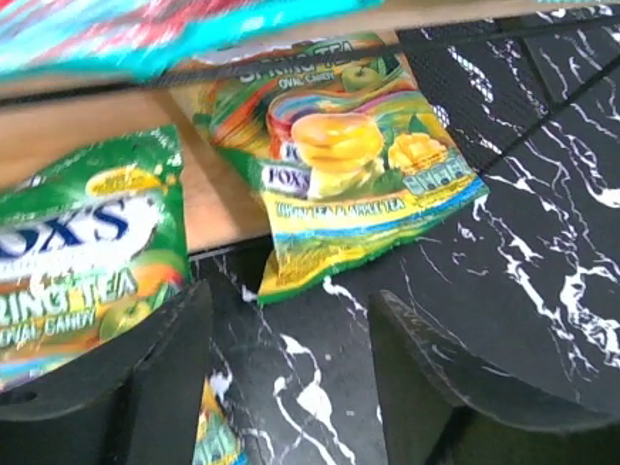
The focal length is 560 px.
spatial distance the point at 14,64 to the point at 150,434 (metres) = 0.064
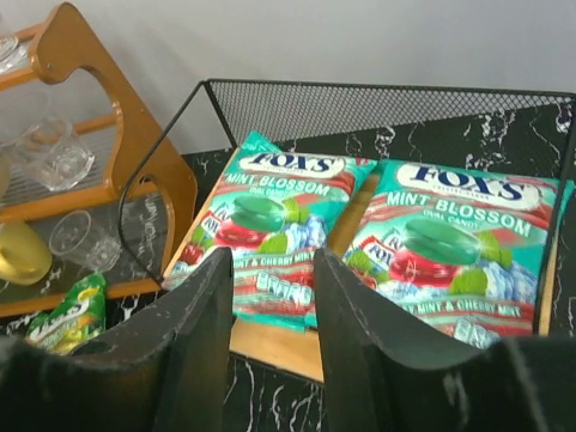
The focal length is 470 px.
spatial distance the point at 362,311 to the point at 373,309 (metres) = 0.003
